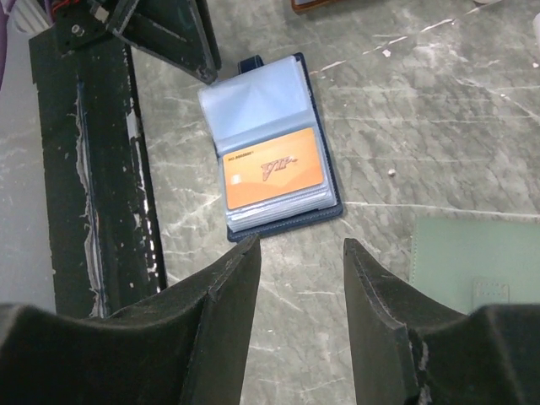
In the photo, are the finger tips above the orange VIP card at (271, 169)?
No.
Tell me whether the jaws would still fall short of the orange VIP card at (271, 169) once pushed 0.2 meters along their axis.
No.
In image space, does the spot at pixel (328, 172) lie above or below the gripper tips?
Above.
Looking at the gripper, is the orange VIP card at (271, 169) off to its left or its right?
Left.
